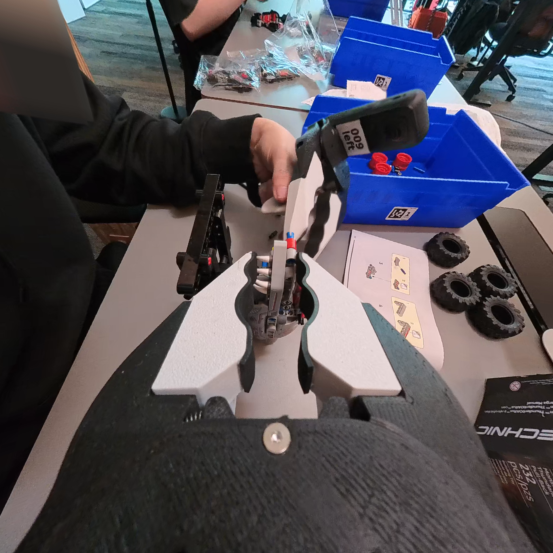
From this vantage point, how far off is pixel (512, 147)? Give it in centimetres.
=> 211.0
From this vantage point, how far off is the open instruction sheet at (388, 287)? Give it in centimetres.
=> 33.4
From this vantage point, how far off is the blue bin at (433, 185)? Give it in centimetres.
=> 31.9
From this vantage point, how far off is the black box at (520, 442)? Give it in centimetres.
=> 20.1
